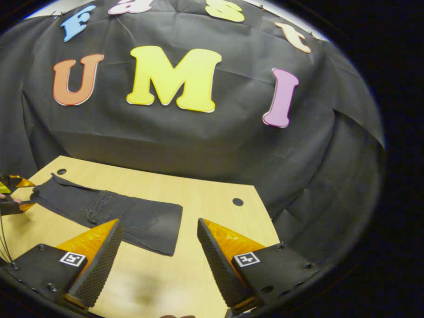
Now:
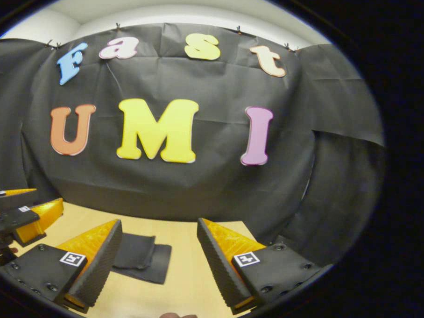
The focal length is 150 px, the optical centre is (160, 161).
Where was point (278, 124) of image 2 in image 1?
[302, 92]
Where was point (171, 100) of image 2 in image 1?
[190, 48]
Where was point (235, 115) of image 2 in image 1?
[260, 73]
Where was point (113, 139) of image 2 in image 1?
[123, 86]
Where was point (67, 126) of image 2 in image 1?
[71, 77]
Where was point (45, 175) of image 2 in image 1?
[48, 130]
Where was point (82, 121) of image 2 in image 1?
[89, 70]
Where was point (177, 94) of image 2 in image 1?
[198, 44]
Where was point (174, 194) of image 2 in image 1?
[188, 147]
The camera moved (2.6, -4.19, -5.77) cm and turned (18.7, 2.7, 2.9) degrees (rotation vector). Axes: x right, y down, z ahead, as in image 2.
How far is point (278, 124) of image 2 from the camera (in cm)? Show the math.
In image 1: (302, 92)
Lens distortion: too large to triangulate
Depth: about 57.5 cm
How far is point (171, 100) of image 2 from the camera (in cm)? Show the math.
In image 1: (190, 48)
Lens distortion: too large to triangulate
Depth: about 61.8 cm
